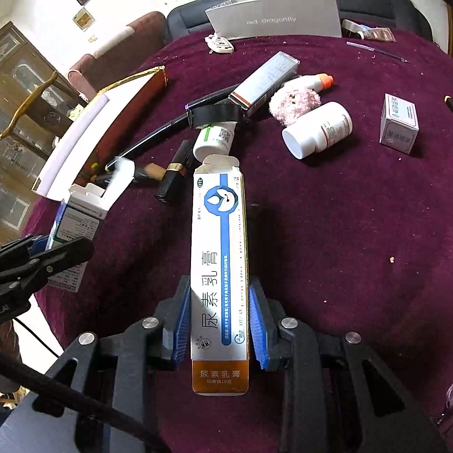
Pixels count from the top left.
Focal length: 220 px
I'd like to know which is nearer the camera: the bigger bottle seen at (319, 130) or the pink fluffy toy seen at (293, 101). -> Pretty sure it's the bigger bottle.
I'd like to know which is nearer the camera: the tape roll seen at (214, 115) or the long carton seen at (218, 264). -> Pretty sure it's the long carton.
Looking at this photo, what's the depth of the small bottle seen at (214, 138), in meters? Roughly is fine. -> The depth is 0.18 m.
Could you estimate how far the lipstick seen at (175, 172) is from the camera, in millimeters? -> Depth: 207 mm.
